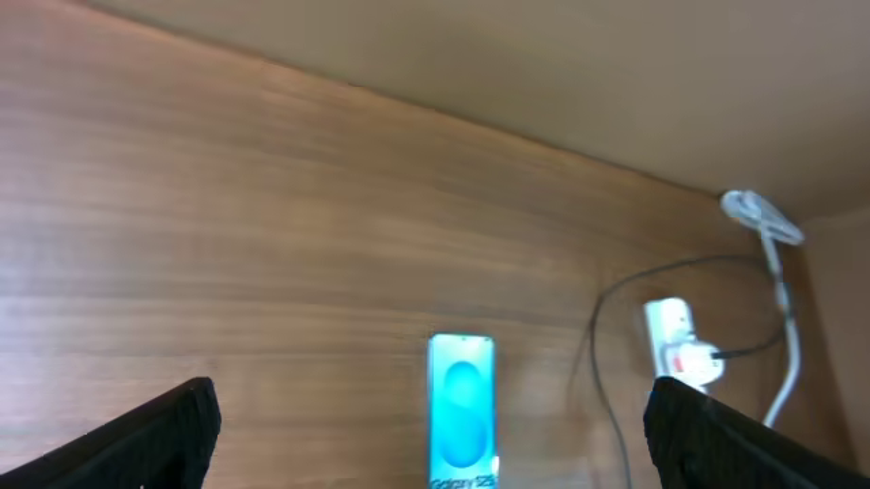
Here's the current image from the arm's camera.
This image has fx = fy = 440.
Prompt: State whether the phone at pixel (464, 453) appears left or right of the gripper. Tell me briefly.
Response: My answer: right.

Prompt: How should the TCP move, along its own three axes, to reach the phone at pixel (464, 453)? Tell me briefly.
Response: It's 1.0 inches right, 10.8 inches down and 8.1 inches forward.

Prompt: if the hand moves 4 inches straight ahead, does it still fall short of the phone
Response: yes

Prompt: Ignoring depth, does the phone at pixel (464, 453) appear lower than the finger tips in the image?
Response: Yes.

